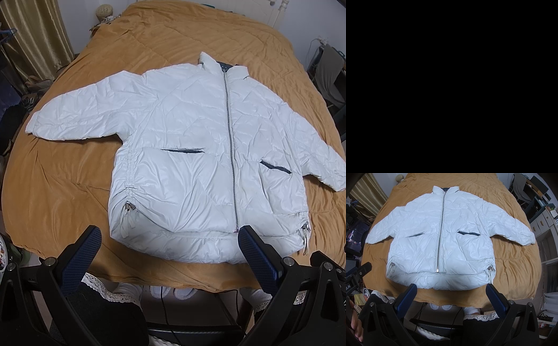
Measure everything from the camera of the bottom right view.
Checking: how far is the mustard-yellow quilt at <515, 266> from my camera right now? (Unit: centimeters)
The z-distance from the camera to the mustard-yellow quilt at <515, 266> is 33.9 cm.

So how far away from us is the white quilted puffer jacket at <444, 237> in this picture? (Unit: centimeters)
The estimated depth of the white quilted puffer jacket at <444, 237> from the camera is 37.9 cm.

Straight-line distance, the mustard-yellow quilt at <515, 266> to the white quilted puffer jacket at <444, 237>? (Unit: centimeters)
distance from the mustard-yellow quilt at <515, 266> to the white quilted puffer jacket at <444, 237> is roughly 40.8 cm

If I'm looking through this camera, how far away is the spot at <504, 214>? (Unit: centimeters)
From the viewpoint of this photo, the spot at <504, 214> is 38.4 cm away.

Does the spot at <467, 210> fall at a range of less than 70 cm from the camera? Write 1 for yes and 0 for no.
1

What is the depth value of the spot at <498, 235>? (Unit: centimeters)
The range from the camera to the spot at <498, 235> is 37.7 cm.

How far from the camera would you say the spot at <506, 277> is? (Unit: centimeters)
The camera is separated from the spot at <506, 277> by 32.5 cm.

